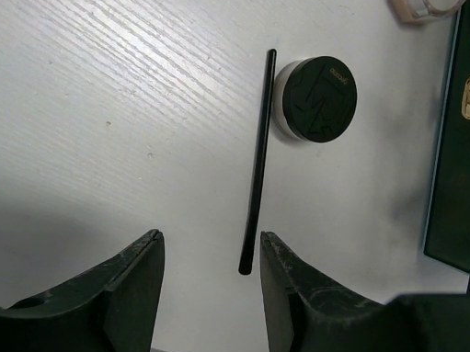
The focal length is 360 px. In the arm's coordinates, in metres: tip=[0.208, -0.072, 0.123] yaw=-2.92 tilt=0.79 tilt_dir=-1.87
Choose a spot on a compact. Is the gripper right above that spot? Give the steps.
Compact: at (315, 92)
Where the gripper would land: (142, 191)
Offset right in the image ≈ 0.120 m
Offset up in the image ≈ 0.067 m
Image right, in the arm's axes = (cos(yaw), sin(yaw)) = (cos(-2.92), sin(-2.92)) = (-0.976, -0.220)
Image up, in the arm's axes = (-sin(yaw), cos(yaw)) = (0.220, -0.976)
Move = offset right × image right + offset up × image up = 0.120 × (-0.976, -0.220) + 0.067 × (0.220, -0.976) = (-0.102, -0.092) m
Goal = tip + move = (0.208, -0.072) + (-0.102, -0.092) = (0.106, -0.164) m
Length of the move = √((-0.102)² + (-0.092)²) = 0.137 m
Lined up (within 0.02 m)? 0.137 ≥ 0.02, so no
